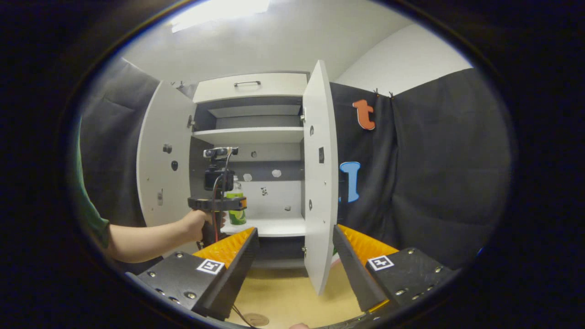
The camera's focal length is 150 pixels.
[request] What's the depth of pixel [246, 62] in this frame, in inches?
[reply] ~61.1 in
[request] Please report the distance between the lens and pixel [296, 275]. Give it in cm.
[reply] ~54.4 cm
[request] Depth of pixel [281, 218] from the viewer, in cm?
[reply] ~71.3 cm
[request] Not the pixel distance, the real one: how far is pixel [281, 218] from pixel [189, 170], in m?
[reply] ~0.511 m
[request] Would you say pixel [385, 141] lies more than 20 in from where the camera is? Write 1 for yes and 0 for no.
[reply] 1
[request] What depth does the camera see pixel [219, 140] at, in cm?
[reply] ~62.6 cm
